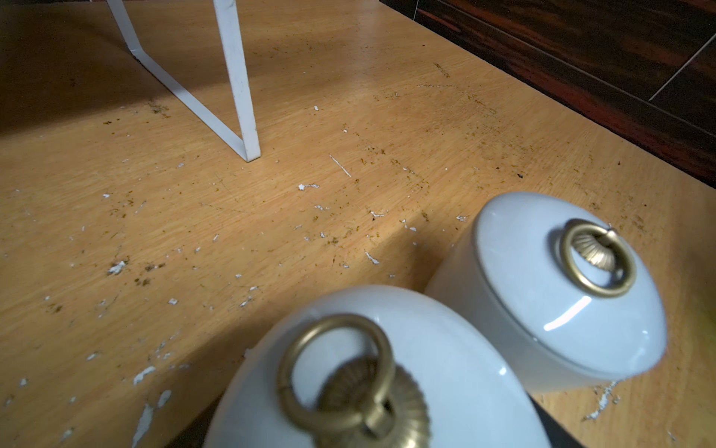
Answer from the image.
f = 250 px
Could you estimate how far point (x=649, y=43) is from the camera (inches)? 13.6 inches
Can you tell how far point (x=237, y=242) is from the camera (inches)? 6.4 inches
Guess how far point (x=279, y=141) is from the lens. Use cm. 22.3 centimetres
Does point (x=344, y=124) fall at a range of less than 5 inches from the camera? no
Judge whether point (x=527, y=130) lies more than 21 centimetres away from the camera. yes
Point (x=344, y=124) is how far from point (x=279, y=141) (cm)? 6.9 centimetres
